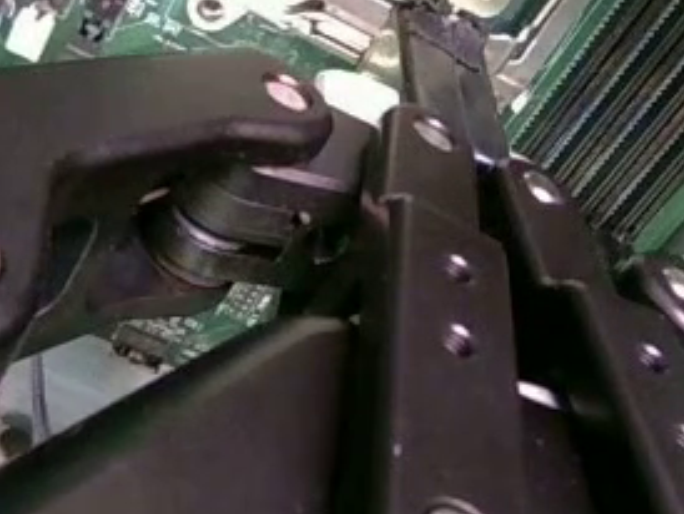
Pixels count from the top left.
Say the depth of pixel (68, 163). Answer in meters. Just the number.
0.086
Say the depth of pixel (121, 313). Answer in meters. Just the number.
0.106
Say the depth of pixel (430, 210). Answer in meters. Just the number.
0.102
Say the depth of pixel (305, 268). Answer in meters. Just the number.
0.118
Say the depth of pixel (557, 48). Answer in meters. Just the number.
0.201
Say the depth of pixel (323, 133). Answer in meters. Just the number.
0.113
